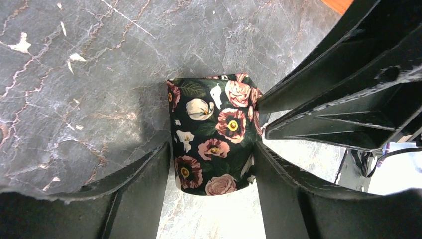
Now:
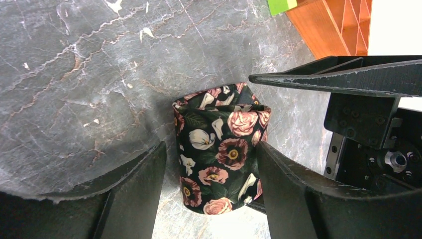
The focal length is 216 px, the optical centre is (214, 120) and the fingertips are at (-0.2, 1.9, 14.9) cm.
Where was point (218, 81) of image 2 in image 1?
[187, 74]
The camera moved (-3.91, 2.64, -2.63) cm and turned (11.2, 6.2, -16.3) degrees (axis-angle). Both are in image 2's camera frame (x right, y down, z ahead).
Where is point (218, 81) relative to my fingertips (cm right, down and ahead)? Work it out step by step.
Same point in image 1: (187, 74)
Lens distortion: small
Corrected for the turn = (187, 74) rotated by (-11.2, -6.2, 16.3) degrees = (172, 107)
Shift in x = 172 - 218 = -46 px
Pixels from centre = 172 - 214 = -42 px
Depth = (focal length * move right - pixels from centre * move ahead) / shift = (216 * (-3.91) - (-42) * (-2.63)) / (-46) = (-844.56 - 110.46) / (-46) = -955.02 / (-46) = 20.8 cm
Right of the camera = (x - centre x) * depth / focal length = (218 - 214) * 20.8 / 216 = 0.4 cm
Down from the camera = (y - centre y) * depth / focal length = (81 - 120) * 20.8 / 216 = -3.8 cm
Offset = (right, down, depth) - fingertips = (0.4, -3.8, 20.8) - (-0.2, 1.9, 14.9) = (0.6, -5.7, 5.9) cm
Would closing now pinch that exact spot? no
